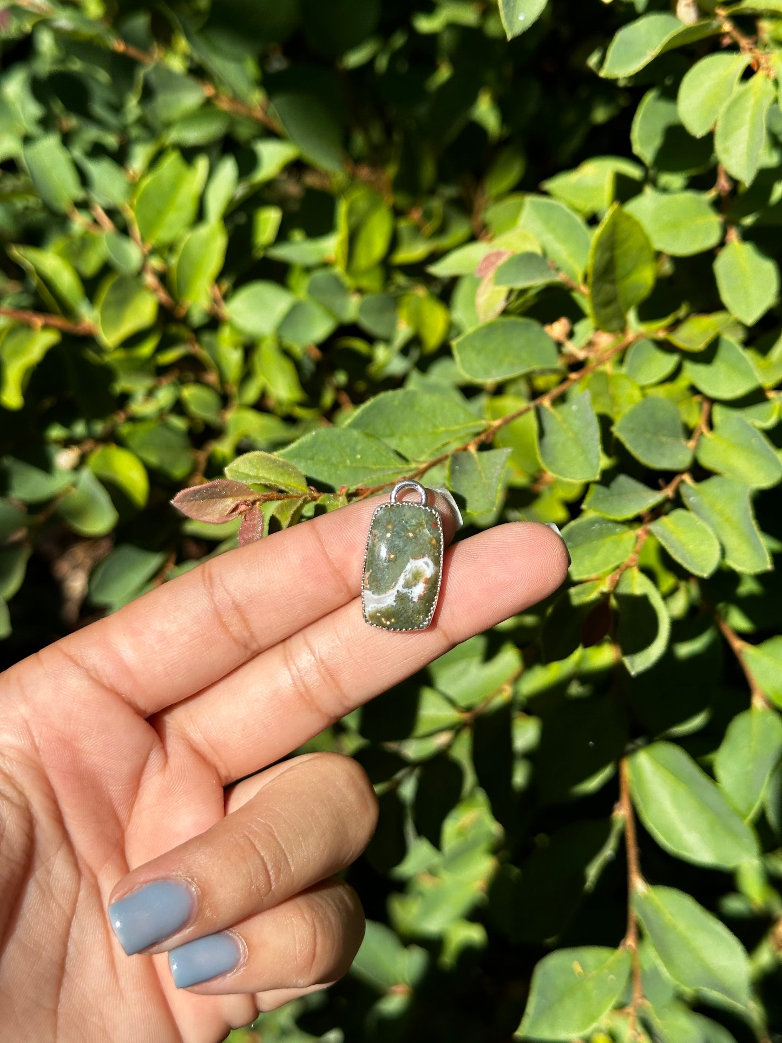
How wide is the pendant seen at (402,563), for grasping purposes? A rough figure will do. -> 14 mm
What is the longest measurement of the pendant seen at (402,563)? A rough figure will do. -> 26 mm
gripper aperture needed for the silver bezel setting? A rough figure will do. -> 14 mm
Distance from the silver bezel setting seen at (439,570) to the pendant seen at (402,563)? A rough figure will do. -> 7 mm
